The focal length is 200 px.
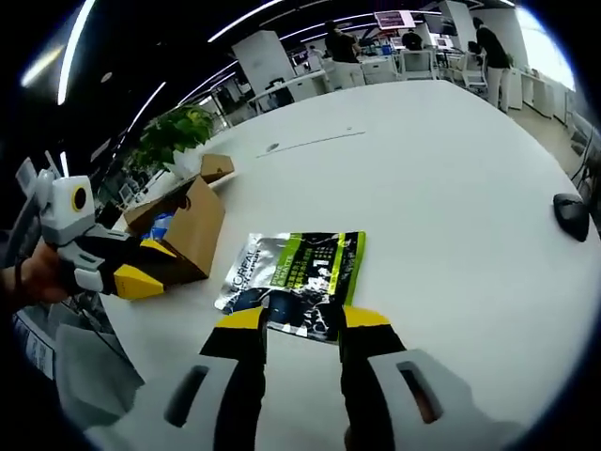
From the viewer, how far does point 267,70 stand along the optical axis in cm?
417.1

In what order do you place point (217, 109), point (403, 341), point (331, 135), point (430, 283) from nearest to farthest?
point (403, 341), point (430, 283), point (331, 135), point (217, 109)

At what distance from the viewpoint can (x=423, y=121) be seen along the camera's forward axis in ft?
1.121

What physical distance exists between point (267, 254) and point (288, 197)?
0.109m

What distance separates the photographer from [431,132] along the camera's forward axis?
30.3cm

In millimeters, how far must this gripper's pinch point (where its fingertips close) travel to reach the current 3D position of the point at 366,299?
63

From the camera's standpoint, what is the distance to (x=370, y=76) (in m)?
2.018

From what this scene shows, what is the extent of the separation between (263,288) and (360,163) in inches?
9.61

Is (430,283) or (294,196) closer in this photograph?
(430,283)

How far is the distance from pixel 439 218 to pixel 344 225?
11.8cm

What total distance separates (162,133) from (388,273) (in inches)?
31.26

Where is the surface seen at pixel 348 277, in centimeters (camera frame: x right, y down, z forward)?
(4.6, 5.4, 18.3)

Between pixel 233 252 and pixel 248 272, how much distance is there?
0.058 meters

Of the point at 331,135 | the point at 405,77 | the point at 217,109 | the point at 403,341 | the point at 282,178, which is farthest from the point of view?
the point at 217,109

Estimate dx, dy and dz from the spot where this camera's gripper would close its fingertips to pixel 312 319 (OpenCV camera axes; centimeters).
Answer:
(-0.1, 3.6, 4.0)

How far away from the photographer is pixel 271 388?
0.432 ft

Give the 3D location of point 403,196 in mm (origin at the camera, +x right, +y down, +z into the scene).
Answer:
(131, -32, 229)

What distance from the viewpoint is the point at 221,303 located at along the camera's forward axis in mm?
217

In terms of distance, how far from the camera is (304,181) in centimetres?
33.3

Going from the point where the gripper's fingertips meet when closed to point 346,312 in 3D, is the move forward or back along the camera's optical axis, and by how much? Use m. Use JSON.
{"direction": "back", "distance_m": 0.029}

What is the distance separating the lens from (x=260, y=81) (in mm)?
4386

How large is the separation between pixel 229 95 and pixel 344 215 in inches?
246.50

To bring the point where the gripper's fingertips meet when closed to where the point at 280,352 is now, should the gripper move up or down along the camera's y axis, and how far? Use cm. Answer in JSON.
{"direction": "down", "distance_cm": 6.8}

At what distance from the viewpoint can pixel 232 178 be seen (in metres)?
0.472

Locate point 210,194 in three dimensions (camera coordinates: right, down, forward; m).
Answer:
(-0.162, -0.048, 0.327)
